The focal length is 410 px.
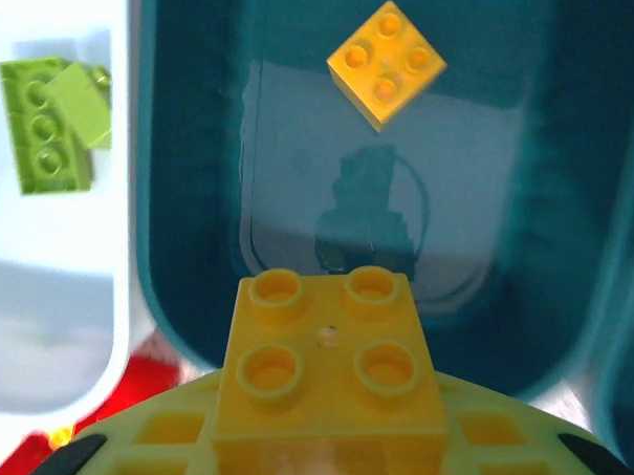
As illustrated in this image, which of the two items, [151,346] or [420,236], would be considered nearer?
[420,236]

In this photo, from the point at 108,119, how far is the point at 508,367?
0.630 ft

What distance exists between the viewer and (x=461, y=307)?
0.199 metres

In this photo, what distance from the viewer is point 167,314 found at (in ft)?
0.504

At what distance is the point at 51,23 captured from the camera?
8.02 inches

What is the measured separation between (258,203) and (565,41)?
0.499 feet

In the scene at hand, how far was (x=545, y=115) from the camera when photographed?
17.6cm

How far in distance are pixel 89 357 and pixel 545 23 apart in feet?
0.886

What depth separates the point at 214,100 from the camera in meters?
0.184

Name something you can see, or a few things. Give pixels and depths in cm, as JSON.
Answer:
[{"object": "yellow brick", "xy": [332, 365], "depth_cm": 6.1}]

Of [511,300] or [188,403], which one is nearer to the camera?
[188,403]

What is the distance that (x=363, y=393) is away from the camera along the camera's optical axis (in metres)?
0.060

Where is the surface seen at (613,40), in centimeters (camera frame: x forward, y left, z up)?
(13.8, -10.2, 6.8)

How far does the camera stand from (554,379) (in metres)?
0.139

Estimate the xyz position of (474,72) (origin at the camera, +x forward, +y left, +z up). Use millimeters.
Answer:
(185, -72, 75)

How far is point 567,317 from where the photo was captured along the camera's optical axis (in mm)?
144

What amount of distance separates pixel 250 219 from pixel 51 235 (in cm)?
11.2

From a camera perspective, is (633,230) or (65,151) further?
(65,151)
